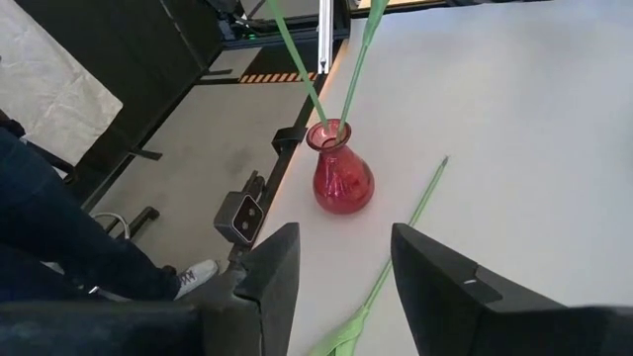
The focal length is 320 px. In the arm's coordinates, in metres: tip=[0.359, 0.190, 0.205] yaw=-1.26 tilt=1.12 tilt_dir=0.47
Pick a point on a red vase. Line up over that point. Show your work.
Red vase: at (343, 177)
Going straight down, the gripper lands: below the image
Offset right in the image ≈ -0.031 m
Offset up in the image ≈ 0.166 m
Image right, in the arm's axes = (cos(yaw), sin(yaw)) = (cos(-1.26), sin(-1.26)) = (0.306, -0.952)
Image up, in the arm's axes = (-sin(yaw), cos(yaw)) = (0.952, 0.306)
Move = offset right × image right + offset up × image up = -0.031 × (0.306, -0.952) + 0.166 × (0.952, 0.306) = (0.149, 0.080) m
Goal = tip + move = (0.359, 0.190) + (0.149, 0.080) = (0.508, 0.270) m
Distance to move = √(0.149² + 0.080²) = 0.169 m
Already lined up (within 0.02 m)? 0.169 ≥ 0.02, so no
